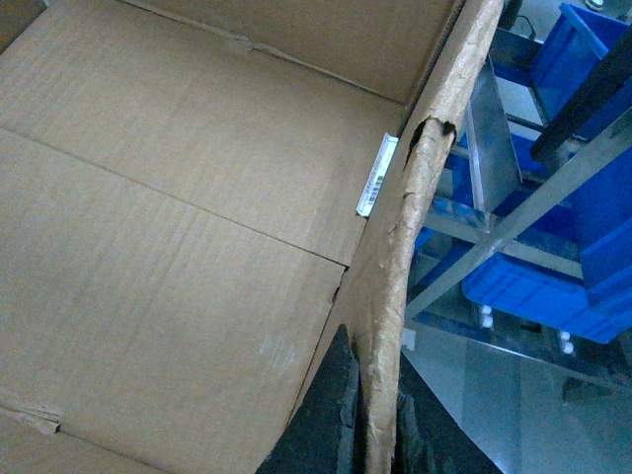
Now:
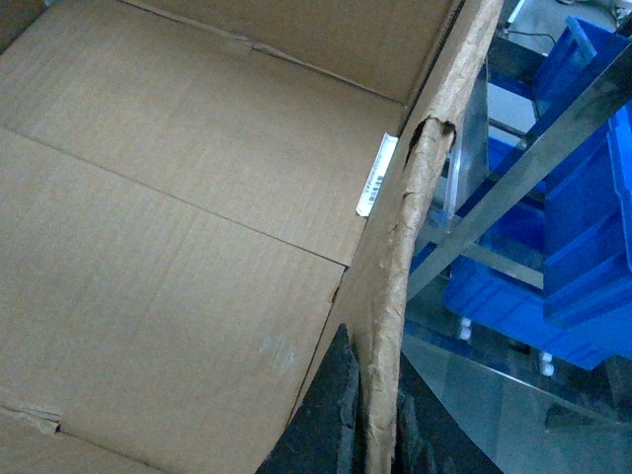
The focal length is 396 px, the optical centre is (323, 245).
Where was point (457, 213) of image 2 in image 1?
[495, 212]
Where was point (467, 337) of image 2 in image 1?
[489, 324]
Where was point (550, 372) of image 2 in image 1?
[570, 350]
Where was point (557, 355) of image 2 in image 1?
[575, 332]
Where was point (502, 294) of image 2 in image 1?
[522, 281]
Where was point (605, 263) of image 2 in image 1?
out of view
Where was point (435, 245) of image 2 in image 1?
[473, 244]
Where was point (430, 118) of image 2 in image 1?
on the gripper
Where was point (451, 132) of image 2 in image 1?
on the gripper
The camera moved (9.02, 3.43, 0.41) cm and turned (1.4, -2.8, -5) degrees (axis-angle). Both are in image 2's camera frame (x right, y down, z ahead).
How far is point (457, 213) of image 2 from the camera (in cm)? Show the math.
In image 1: (495, 212)
Lens distortion: small
Corrected for the turn = (495, 212) rotated by (-1.4, 2.8, 5) degrees = (520, 237)
Shift in x = 520 - 457 = 63 px
Pixels from centre = 520 - 323 = 197 px
Depth = (focal length * move right - pixels from centre * move ahead) / shift = (396 * 9.02 - 197 * 0.41) / 63 = (3571.92 - 80.77) / 63 = 3491.15 / 63 = 55.4 cm
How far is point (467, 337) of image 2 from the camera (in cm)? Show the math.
In image 1: (489, 324)
Lens distortion: small
Corrected for the turn = (489, 324) rotated by (-1.4, 2.8, 5) degrees = (505, 351)
Shift in x = 505 - 467 = 38 px
Pixels from centre = 505 - 323 = 182 px
Depth = (focal length * move right - pixels from centre * move ahead) / shift = (396 * 9.02 - 182 * 0.41) / 38 = (3571.92 - 74.62) / 38 = 3497.3 / 38 = 92.0 cm
